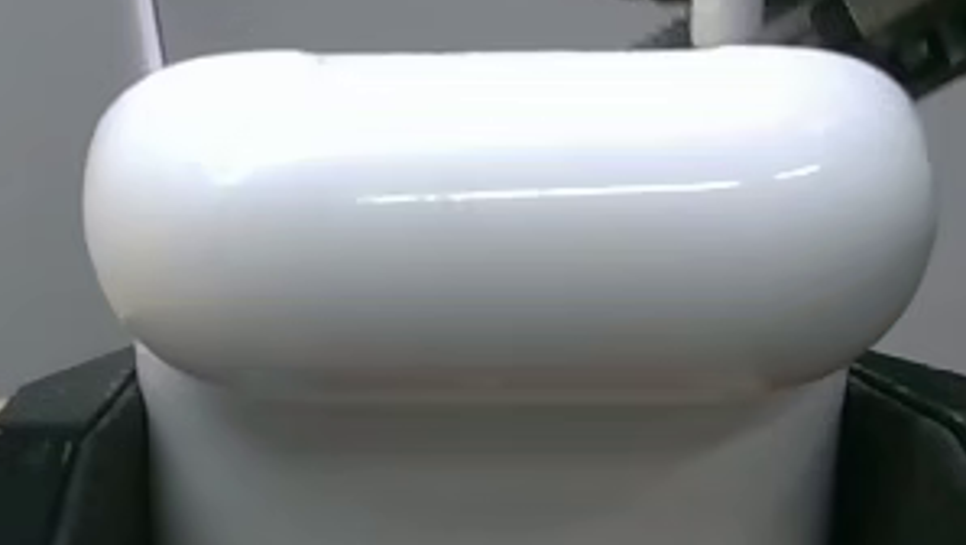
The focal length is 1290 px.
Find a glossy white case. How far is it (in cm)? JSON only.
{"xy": [497, 332], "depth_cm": 7.2}
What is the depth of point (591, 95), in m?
0.071
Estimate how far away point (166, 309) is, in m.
0.073
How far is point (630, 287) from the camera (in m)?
0.070
